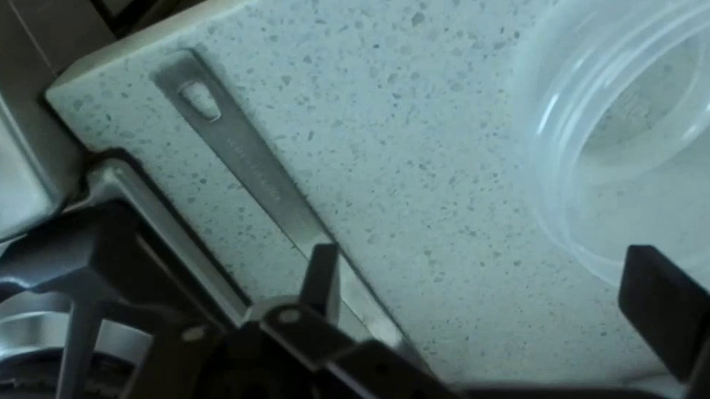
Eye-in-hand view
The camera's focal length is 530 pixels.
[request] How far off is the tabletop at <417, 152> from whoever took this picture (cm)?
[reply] roughly 23.8 centimeters
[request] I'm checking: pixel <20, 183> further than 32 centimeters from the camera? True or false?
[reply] false
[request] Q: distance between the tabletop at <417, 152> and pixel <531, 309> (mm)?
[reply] roughly 132 millimeters
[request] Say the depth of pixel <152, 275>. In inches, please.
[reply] roughly 9.0 inches
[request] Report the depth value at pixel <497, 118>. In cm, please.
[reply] roughly 23.0 centimeters
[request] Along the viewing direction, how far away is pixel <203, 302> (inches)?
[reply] roughly 9.9 inches
